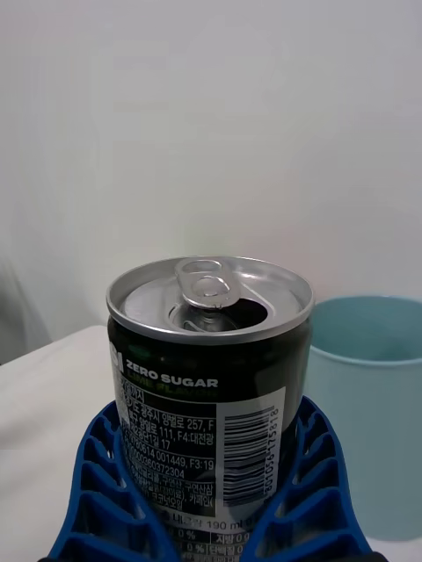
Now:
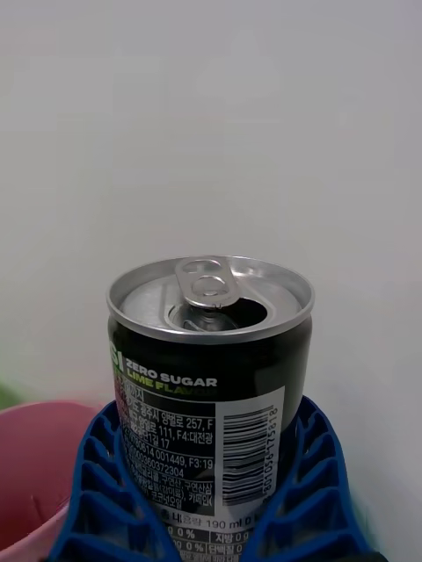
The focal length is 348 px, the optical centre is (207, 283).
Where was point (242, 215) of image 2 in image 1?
[398, 158]
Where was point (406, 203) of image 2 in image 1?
out of view
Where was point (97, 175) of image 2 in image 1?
[306, 137]
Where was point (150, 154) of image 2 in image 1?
[343, 124]
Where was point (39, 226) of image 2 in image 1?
[261, 170]
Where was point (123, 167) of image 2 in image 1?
[324, 132]
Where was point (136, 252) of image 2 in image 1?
[325, 183]
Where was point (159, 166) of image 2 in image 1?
[348, 130]
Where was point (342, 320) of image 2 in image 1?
out of view
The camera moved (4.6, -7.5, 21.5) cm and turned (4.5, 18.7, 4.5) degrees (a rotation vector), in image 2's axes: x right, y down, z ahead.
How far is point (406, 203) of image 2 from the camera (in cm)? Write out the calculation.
Same point in image 1: out of view, so can't triangulate
Estimated depth ≈ 18.6 cm
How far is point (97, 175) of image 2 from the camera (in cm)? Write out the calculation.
Same point in image 1: (306, 137)
Lens distortion: small
With the camera's turn undone = (306, 137) rotated by (-4.5, -18.7, -4.5) degrees = (179, 170)
Disparity in x = 179 - 97 = 82 px
Pixels from centre = 179 - 207 = -28 px
Depth = (focal length * move right - pixels from centre * move ahead) / disparity = (348 * 4.6 - (-28) * 21.5) / 82 = (1600.8 - (-602)) / 82 = 2202.8 / 82 = 26.9 cm
